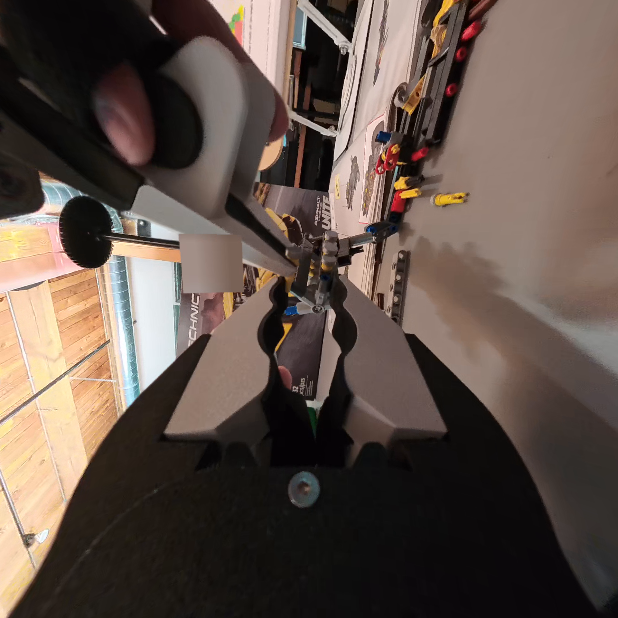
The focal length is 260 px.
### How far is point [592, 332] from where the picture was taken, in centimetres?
7.3 centimetres.

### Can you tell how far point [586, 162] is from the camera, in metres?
0.079 metres.

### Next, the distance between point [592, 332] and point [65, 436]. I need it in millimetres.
4782 millimetres.

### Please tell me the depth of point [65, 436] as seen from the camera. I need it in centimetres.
327.8 centimetres.

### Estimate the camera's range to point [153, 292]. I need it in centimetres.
400.0 centimetres.

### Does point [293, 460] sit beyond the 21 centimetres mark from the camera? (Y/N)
N.

